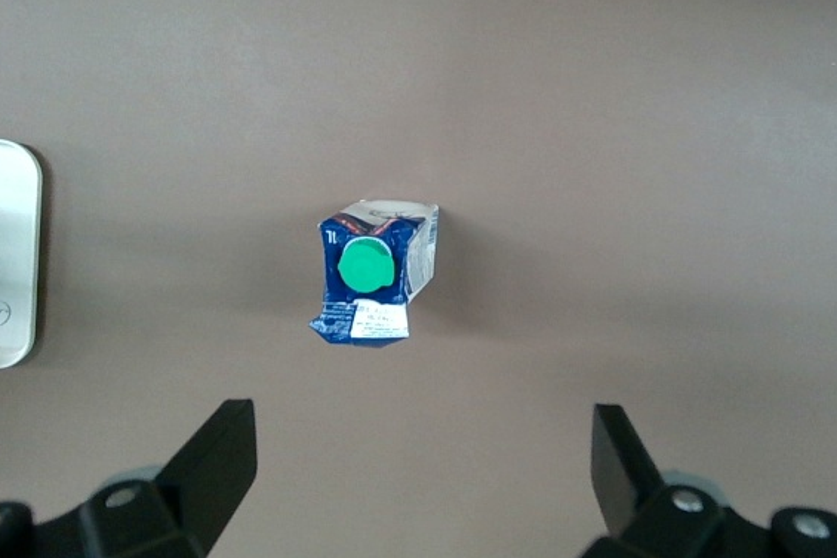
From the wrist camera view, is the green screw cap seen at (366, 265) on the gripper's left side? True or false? true
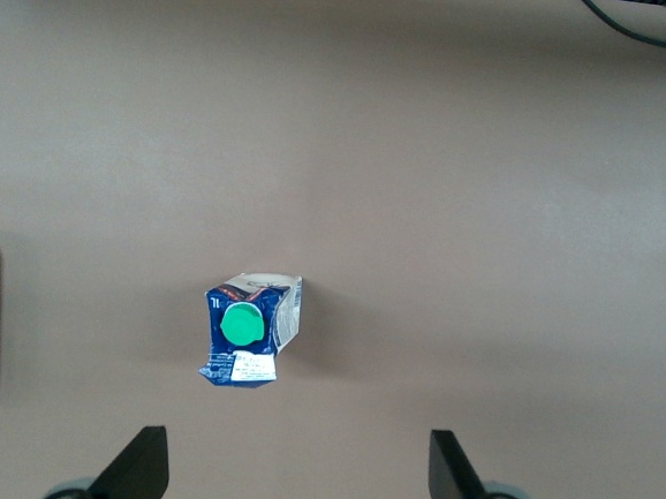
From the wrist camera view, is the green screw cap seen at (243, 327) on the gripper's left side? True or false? true
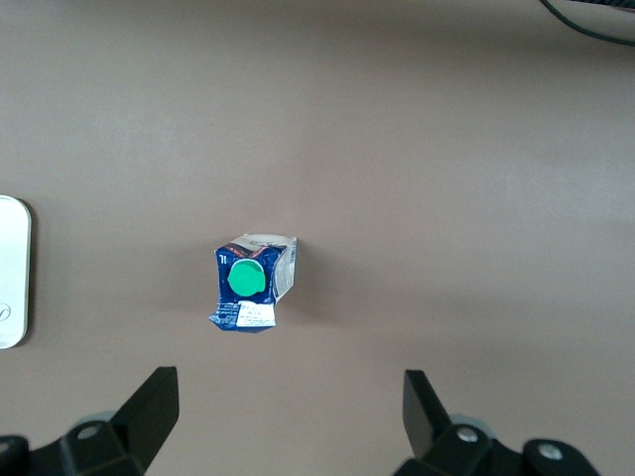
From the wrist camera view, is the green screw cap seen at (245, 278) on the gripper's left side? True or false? true
